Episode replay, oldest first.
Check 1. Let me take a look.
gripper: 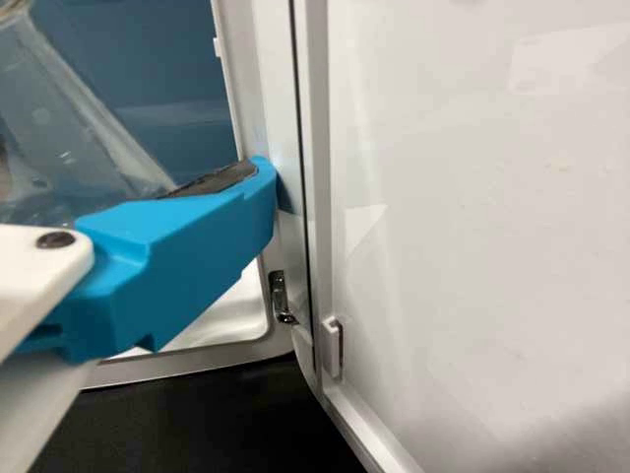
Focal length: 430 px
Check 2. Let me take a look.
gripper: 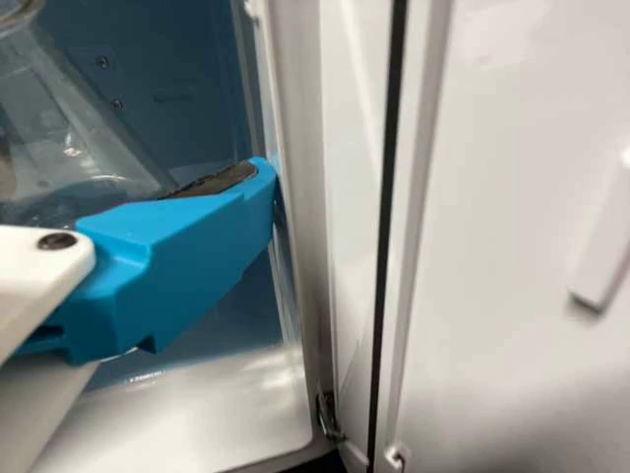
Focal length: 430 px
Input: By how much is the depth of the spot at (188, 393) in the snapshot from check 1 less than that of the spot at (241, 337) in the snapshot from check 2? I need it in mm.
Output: 48 millimetres
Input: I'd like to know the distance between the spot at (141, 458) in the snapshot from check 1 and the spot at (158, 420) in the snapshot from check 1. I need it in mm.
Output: 21 millimetres
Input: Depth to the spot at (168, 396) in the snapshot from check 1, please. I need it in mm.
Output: 244 millimetres
